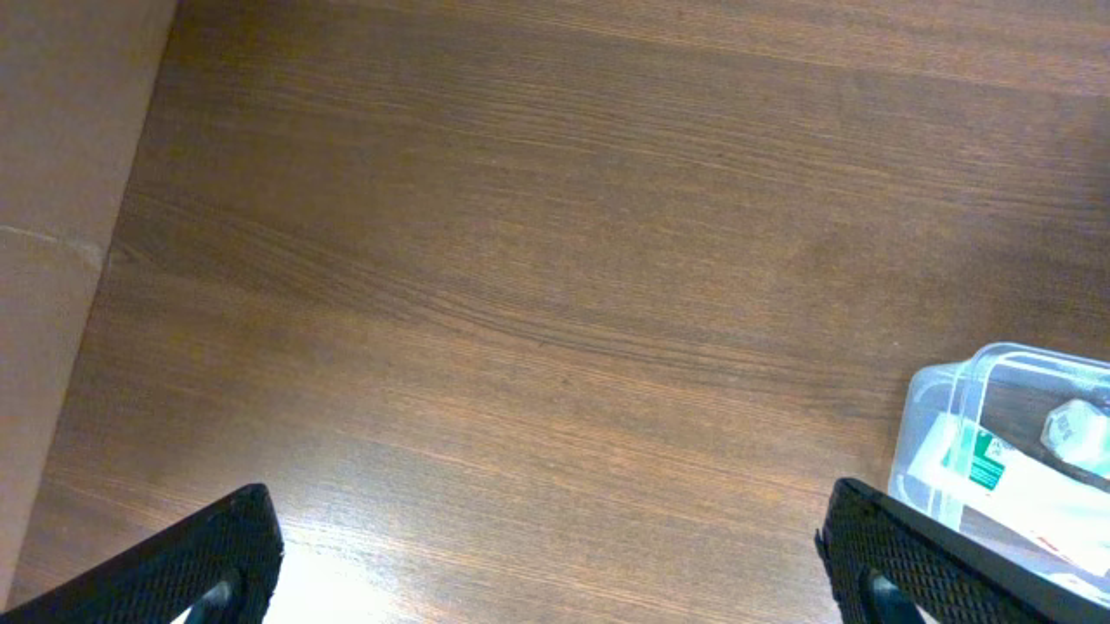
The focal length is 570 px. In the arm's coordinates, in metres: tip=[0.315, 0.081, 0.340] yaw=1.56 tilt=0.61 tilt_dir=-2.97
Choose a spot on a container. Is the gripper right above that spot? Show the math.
Container: at (1062, 501)
Spot straight below the gripper: (612, 420)
Gap right in the picture ≈ 0.294 m
Gap up in the picture ≈ -0.047 m
Picture right, in the arm's axes = (cos(yaw), sin(yaw)) = (cos(1.56), sin(1.56)) = (0.011, 1.000)
Picture up, in the arm's axes = (-sin(yaw), cos(yaw)) = (-1.000, 0.011)
Move = gap right * picture right + gap up * picture up = 0.294 * (0.011, 1.000) + (-0.047) * (-1.000, 0.011) = (0.050, 0.293) m
New position = tip + move = (0.315, 0.081) + (0.050, 0.293) = (0.365, 0.374) m
Distance to move = sqrt(0.050^2 + 0.293^2) = 0.297 m
Lined up (within 0.02 m)? 0.297 >= 0.02, so no
